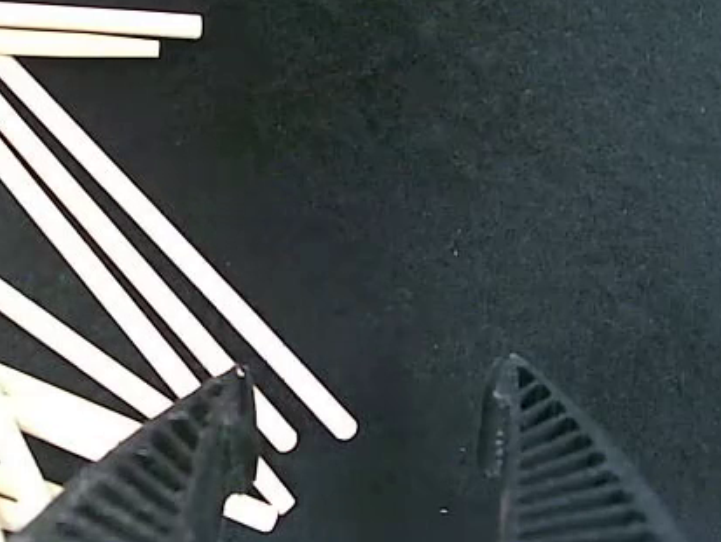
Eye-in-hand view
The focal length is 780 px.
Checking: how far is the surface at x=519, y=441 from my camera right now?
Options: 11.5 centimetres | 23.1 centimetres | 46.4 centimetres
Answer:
11.5 centimetres
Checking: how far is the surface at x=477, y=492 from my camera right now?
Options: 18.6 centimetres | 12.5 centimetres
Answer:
18.6 centimetres
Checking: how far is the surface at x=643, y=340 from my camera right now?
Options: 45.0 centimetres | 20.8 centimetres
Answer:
20.8 centimetres
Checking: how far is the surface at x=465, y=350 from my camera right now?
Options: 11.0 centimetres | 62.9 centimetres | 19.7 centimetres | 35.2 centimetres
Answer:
19.7 centimetres
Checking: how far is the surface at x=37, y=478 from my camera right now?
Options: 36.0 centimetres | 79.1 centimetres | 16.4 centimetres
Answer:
16.4 centimetres
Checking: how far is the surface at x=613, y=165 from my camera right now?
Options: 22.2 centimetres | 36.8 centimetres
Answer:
22.2 centimetres
